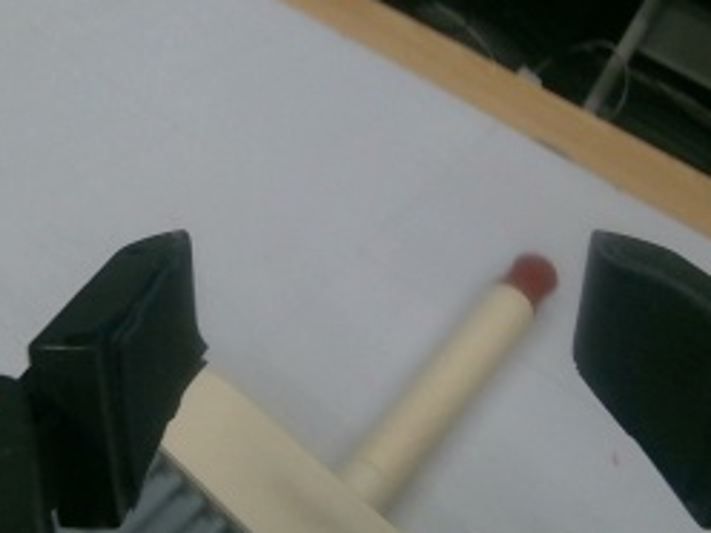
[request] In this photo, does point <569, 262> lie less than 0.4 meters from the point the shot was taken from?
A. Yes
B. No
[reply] A
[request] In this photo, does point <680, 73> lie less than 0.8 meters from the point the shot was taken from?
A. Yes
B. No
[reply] B
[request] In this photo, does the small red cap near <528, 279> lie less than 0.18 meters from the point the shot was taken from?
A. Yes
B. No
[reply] B
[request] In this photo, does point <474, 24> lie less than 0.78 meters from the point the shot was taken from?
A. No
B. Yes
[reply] A
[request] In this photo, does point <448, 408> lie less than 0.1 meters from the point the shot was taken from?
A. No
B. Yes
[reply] A
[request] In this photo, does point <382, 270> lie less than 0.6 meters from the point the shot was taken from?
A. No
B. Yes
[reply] B
